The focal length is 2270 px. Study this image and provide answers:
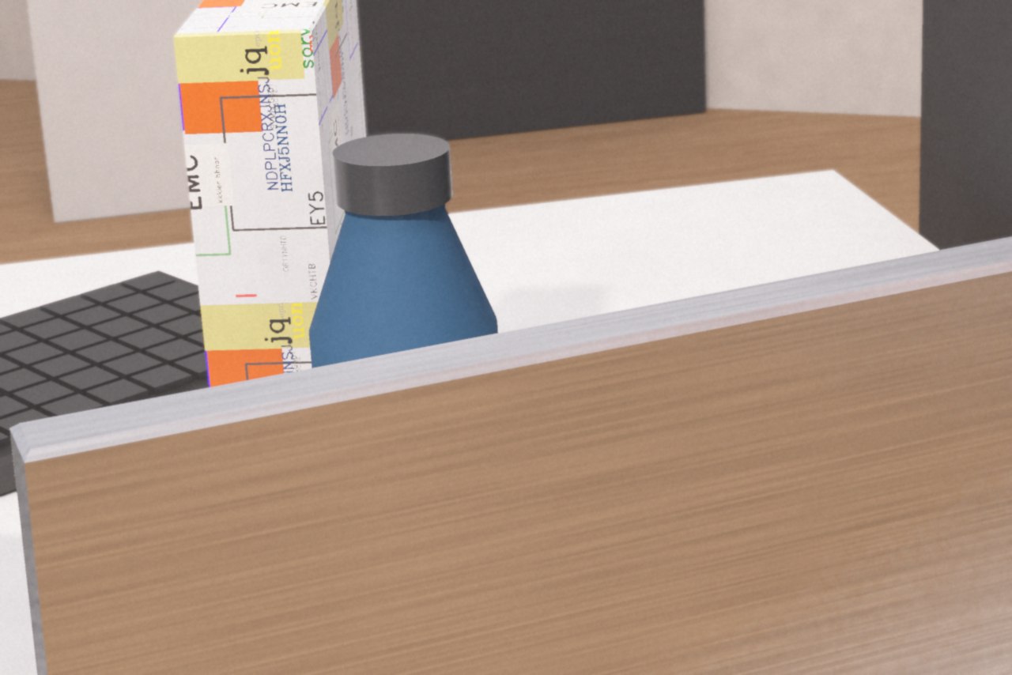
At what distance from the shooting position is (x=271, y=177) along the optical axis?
609 mm

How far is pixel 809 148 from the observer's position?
3.60 meters

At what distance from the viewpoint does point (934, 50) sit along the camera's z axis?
107.6 centimetres

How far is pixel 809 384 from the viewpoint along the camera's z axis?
11.34 inches

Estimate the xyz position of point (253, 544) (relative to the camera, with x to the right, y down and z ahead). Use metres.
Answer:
(-0.030, 0.024, 0.266)

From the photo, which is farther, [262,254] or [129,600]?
[262,254]

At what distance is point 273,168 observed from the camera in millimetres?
608

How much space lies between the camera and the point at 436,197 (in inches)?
22.57

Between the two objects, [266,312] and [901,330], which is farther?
[266,312]

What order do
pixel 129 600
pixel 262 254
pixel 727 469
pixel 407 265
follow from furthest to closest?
pixel 262 254 > pixel 407 265 > pixel 727 469 > pixel 129 600

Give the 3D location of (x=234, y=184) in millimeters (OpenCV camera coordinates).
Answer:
(-73, -41, 610)

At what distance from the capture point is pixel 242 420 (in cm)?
25.8

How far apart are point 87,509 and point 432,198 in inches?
12.72

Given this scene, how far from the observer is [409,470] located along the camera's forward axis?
0.27 m

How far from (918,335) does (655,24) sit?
11.480 ft

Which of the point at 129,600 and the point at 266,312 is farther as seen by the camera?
the point at 266,312

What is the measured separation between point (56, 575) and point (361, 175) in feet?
1.04

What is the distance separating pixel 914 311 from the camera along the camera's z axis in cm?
28.9

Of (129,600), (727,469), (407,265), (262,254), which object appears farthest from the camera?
(262,254)

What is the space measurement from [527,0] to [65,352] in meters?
2.88

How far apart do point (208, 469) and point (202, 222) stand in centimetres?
36.2

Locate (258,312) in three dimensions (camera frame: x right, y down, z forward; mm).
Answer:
(-68, -7, 623)

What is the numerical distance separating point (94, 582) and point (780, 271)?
28.18 inches
